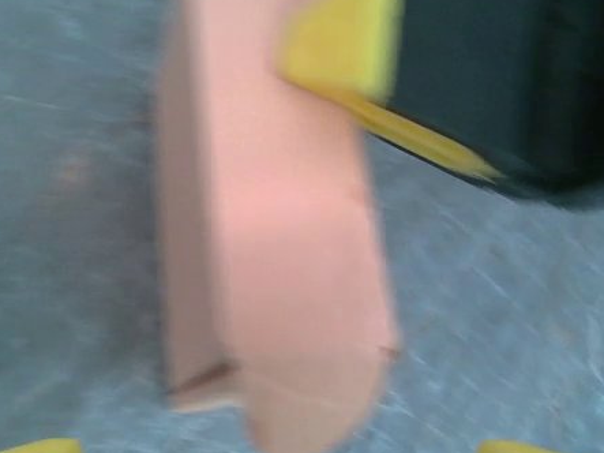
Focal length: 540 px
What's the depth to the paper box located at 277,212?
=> The paper box located at 277,212 sits about 13.7 cm away.
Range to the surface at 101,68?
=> It's about 25.6 cm away.
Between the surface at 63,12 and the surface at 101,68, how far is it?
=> Roughly 3.4 cm in a straight line.
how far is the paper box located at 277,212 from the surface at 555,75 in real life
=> Just about 7.0 cm.
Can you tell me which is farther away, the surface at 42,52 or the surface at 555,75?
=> The surface at 42,52 is the more distant one.
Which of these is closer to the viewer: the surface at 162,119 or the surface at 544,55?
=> The surface at 544,55 is closest.
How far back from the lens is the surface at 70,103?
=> Roughly 24.2 cm from the viewpoint.
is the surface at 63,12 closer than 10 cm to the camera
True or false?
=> false
